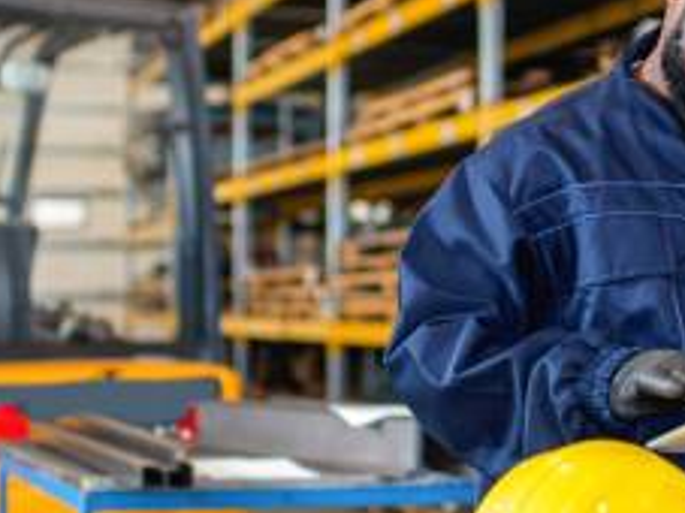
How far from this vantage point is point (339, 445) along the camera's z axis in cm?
466

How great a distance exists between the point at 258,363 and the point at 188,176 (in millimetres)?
7103

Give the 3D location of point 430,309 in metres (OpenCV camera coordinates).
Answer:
(0.10, 0.06, 1.99)

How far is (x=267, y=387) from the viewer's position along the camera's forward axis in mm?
13231

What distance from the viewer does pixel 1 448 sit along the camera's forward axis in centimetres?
489

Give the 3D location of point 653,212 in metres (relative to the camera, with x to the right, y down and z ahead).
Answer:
(0.37, -0.05, 2.03)

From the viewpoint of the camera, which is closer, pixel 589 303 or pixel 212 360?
pixel 589 303

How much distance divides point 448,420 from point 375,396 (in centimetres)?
813

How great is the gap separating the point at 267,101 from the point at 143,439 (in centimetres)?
860

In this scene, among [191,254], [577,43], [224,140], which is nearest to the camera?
[191,254]

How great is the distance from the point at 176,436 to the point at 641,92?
11.7 ft

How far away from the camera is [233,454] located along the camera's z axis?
16.5 feet

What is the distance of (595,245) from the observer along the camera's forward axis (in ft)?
6.62

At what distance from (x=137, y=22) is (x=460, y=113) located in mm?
2185

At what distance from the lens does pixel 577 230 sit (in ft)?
6.67

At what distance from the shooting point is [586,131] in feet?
6.88

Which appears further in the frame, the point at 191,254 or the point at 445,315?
the point at 191,254

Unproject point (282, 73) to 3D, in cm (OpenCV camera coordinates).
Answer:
(-38, -118, 1121)

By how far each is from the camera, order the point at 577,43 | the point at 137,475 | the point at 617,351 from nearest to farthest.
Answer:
1. the point at 617,351
2. the point at 137,475
3. the point at 577,43

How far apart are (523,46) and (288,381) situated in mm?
4435

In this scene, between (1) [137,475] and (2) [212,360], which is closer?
(1) [137,475]

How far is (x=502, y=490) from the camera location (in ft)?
5.20

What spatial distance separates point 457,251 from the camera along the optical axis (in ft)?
6.66
